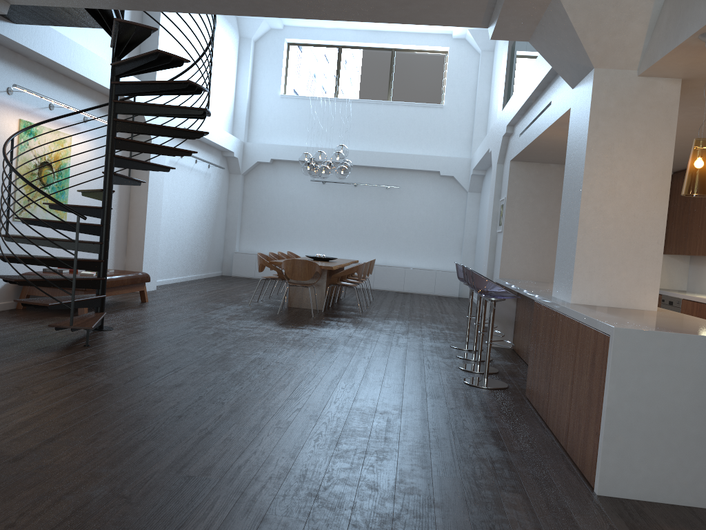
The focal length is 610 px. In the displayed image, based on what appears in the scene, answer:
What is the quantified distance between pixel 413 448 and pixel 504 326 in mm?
4323

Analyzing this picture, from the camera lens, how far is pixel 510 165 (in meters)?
8.82

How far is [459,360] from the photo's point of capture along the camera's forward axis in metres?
6.49

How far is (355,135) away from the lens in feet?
49.9

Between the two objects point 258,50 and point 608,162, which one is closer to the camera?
point 608,162

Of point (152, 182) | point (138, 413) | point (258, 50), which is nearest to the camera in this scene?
point (138, 413)

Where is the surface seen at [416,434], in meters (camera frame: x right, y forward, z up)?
(0.40, 3.84, -1.06)

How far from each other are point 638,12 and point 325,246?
38.4ft

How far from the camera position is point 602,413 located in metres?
3.12

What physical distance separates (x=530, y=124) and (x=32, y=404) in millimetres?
6134

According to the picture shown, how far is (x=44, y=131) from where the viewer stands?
7675mm

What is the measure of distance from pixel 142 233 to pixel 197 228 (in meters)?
3.25

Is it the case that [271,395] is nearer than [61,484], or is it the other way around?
[61,484]

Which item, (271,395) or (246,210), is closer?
(271,395)

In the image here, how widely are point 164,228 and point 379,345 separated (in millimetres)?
6244

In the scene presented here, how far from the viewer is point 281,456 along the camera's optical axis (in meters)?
3.26

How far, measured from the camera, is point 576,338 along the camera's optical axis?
372 cm

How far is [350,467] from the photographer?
319cm

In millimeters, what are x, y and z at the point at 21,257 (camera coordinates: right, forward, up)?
(-3241, 5969, 71)

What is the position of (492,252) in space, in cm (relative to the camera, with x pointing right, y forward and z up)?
(218, 956, 20)

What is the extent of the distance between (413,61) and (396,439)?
13223 mm

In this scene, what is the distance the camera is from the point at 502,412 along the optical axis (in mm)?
4548

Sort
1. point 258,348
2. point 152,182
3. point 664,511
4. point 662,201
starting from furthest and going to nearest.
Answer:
point 152,182 > point 258,348 > point 662,201 > point 664,511
